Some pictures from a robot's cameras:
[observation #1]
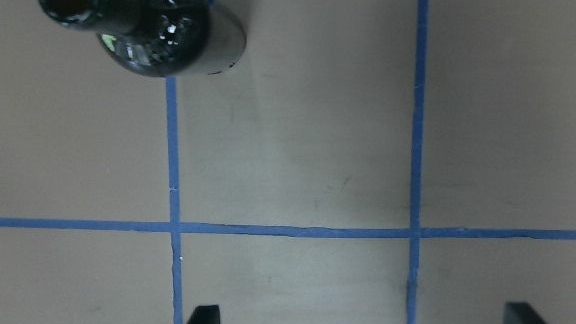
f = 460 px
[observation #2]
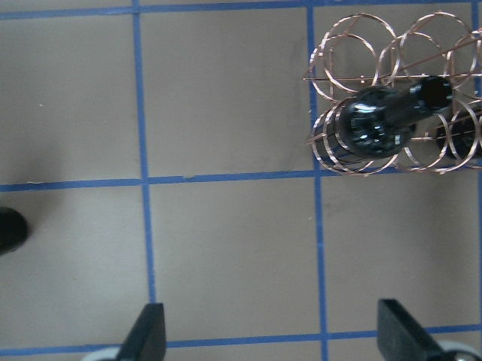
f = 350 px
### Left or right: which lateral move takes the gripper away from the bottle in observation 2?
Left.

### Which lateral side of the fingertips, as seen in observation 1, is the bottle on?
Left.

